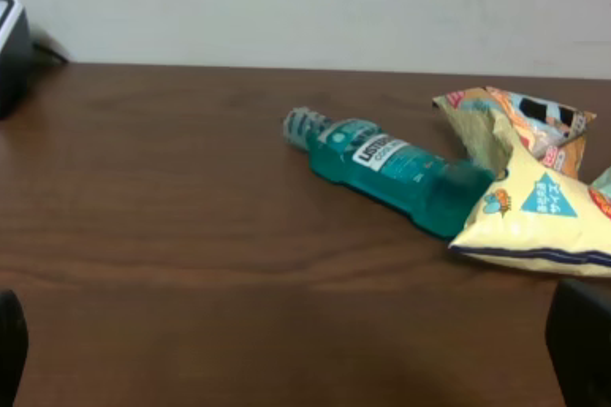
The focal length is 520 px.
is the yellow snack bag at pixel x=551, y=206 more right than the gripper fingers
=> yes
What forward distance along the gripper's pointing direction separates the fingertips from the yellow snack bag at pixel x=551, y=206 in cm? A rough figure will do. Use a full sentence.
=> Looking down the gripper's axis, the fingertips are behind the yellow snack bag at pixel x=551, y=206 by 20cm.
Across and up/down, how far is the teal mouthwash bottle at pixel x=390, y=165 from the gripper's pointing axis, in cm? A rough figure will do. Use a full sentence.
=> The sideways and vertical offset from the gripper's axis to the teal mouthwash bottle at pixel x=390, y=165 is 8cm right and 10cm down.
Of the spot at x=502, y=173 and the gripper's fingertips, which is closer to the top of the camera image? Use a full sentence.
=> The spot at x=502, y=173 is closer to the top edge than the gripper's fingertips.
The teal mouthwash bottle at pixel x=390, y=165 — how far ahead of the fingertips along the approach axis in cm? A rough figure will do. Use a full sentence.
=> In the gripper's forward direction, the gap from the tips to the teal mouthwash bottle at pixel x=390, y=165 measures 28cm.
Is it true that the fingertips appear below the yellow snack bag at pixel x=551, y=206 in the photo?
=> Yes.
